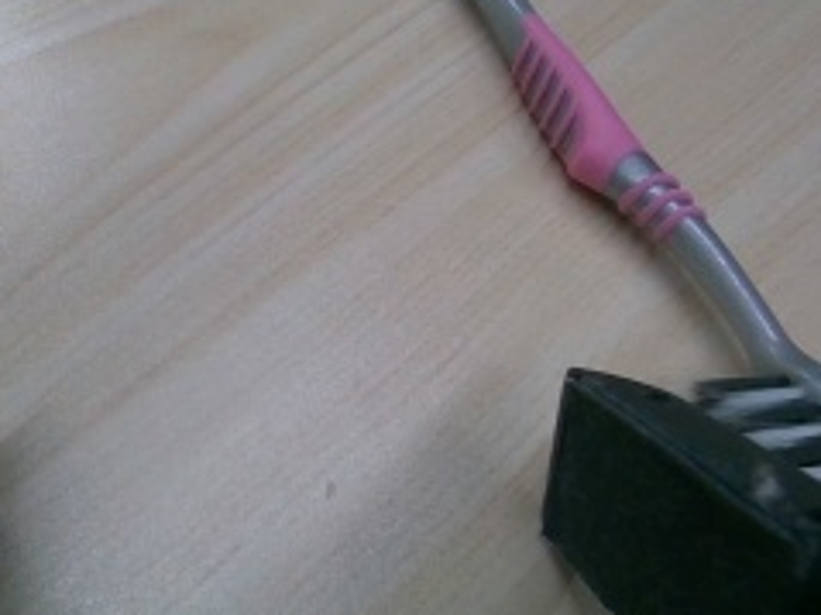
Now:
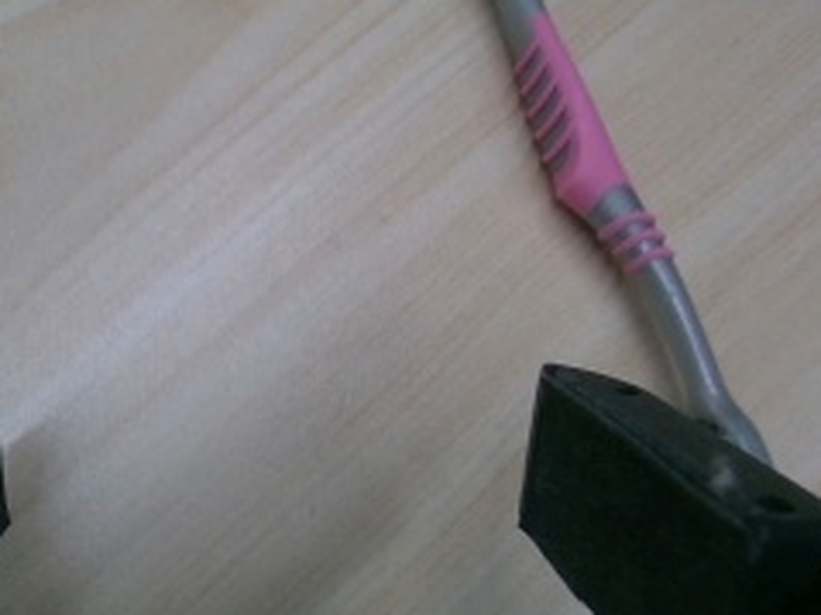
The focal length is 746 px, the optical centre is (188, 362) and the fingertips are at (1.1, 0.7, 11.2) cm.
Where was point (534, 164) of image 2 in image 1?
[543, 153]
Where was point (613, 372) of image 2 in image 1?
[648, 366]
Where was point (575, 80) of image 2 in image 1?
[573, 64]
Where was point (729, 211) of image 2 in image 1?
[763, 185]
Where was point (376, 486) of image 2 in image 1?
[400, 461]
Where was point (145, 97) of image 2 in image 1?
[148, 112]
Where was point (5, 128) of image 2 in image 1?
[11, 141]
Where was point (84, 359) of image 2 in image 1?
[76, 342]
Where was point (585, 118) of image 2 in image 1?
[588, 95]
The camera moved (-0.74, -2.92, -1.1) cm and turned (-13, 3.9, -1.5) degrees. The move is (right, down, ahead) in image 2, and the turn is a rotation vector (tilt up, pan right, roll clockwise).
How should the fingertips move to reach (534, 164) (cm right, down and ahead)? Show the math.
Same point in image 1: (543, 153)
Lens distortion: small
Without the rotation = (543, 153) rotated by (13, -3.9, 1.5) degrees = (520, -26)
Disparity in y = -26 - 164 = -190 px
Pixels from centre = -26 - 362 = -388 px
Depth = (focal length * move down - pixels from centre * move ahead) / disparity = (746 * (-2.92) - (-388) * (-1.1)) / (-190) = (-2178.32 - 426.8) / (-190) = -2605.12 / (-190) = 13.7 cm
Right of the camera = (x - centre x) * depth / focal length = (534 - 188) * 13.7 / 746 = 6.4 cm
Down from the camera = (y - centre y) * depth / focal length = (164 - 362) * 13.7 / 746 = -3.6 cm
Offset = (right, down, depth) - fingertips = (6.4, -3.6, 13.7) - (1.1, 0.7, 11.2) = (5.3, -4.3, 2.5) cm
If I closed now, would that point be between the fingertips? no
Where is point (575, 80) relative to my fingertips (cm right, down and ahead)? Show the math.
Same point in image 1: (573, 64)
Lens distortion: small
Without the rotation = (573, 64) rotated by (13, -3.9, 1.5) degrees = (564, -129)
Disparity in y = -129 - 80 = -209 px
Pixels from centre = -129 - 362 = -491 px
Depth = (focal length * move down - pixels from centre * move ahead) / disparity = (746 * (-2.92) - (-491) * (-1.1)) / (-209) = (-2178.32 - 540.1) / (-209) = -2718.42 / (-209) = 13.0 cm
Right of the camera = (x - centre x) * depth / focal length = (575 - 188) * 13.0 / 746 = 6.7 cm
Down from the camera = (y - centre y) * depth / focal length = (80 - 362) * 13.0 / 746 = -4.9 cm
Offset = (right, down, depth) - fingertips = (6.7, -4.9, 13.0) - (1.1, 0.7, 11.2) = (5.6, -5.6, 1.8) cm
If I closed now, would that point be between the fingertips? no
